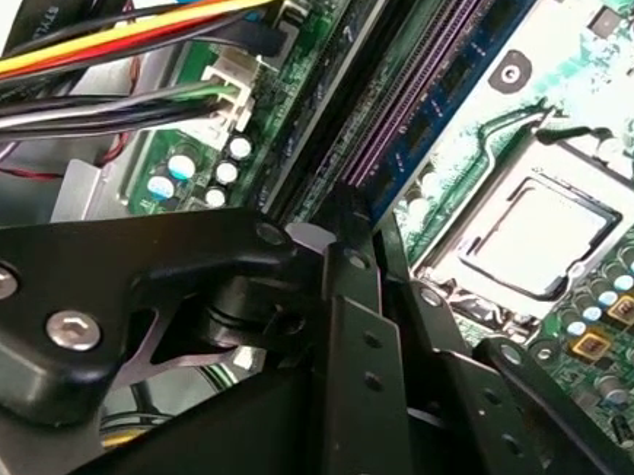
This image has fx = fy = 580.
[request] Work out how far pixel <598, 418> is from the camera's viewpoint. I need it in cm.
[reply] 22.8 centimeters.
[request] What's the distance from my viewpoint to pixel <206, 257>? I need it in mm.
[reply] 102 millimeters.
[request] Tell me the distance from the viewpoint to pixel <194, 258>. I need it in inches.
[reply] 3.9 inches.
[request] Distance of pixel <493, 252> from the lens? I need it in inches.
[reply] 7.2 inches.
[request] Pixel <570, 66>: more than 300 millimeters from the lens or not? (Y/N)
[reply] N.
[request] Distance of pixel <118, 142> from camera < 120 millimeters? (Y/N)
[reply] N.
